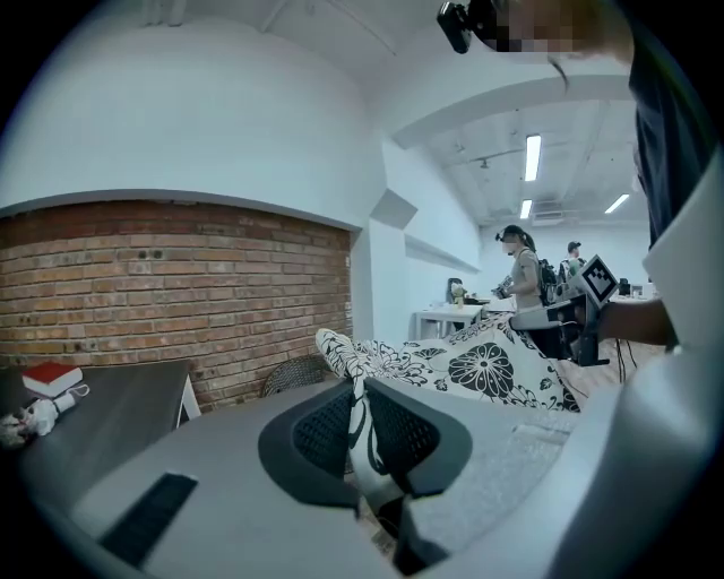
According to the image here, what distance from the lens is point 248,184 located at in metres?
0.605

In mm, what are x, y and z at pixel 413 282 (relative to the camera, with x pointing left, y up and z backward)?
(-607, 107, -1894)

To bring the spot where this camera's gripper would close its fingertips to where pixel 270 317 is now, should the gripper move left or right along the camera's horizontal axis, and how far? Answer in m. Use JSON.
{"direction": "left", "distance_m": 0.471}

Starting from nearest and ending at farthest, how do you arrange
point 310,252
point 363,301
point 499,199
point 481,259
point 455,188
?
1. point 310,252
2. point 363,301
3. point 455,188
4. point 499,199
5. point 481,259

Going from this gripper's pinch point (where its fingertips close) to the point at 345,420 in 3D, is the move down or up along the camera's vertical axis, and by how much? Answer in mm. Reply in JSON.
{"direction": "down", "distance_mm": 26}

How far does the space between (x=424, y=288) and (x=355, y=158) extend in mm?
1635

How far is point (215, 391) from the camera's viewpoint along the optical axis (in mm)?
605

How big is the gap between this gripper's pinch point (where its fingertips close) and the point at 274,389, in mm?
772

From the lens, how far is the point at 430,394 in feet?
0.269

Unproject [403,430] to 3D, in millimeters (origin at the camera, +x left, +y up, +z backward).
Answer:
(-21, -69, -70)

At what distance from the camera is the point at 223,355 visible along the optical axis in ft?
2.146

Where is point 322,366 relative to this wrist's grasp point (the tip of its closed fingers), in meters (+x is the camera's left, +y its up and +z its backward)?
(0.214, -0.368, -0.789)

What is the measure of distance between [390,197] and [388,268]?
1.576ft

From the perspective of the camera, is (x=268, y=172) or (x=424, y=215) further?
(x=424, y=215)

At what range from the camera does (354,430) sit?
9.1cm

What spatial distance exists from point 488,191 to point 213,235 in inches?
192.75

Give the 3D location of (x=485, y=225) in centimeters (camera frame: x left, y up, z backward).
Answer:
(-409.9, 215.7, -465.1)

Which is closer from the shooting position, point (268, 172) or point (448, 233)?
point (268, 172)

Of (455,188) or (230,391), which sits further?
(455,188)

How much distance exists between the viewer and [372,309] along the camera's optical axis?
1.086 m

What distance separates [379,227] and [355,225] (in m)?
0.181

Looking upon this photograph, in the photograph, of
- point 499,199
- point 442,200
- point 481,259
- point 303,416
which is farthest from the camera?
point 481,259

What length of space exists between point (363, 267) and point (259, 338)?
75.0 cm

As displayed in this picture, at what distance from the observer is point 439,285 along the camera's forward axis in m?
2.462

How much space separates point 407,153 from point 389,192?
62.4cm

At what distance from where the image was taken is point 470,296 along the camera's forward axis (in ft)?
10.500

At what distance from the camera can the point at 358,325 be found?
3.903ft
